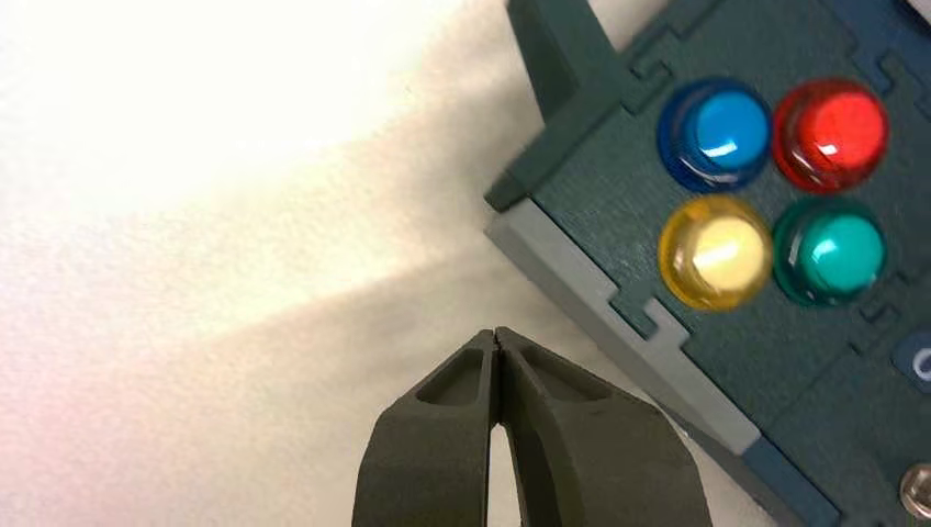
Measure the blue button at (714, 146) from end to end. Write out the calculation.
Actual size ~ 3.1 cm
Opposite edges: (714, 79), (714, 191)
Apparent size = 191 - 79 = 112 px
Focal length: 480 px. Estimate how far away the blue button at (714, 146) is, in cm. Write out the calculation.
Distance = focal length * actual size / apparent size = 480 * 3.1 / 112 = 13.3 cm
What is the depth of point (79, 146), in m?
0.214
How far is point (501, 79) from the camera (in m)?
0.223
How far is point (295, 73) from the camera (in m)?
0.218
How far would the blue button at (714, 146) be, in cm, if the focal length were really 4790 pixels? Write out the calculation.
Distance = focal length * actual size / apparent size = 4790 * 3.1 / 112 = 132.6 cm
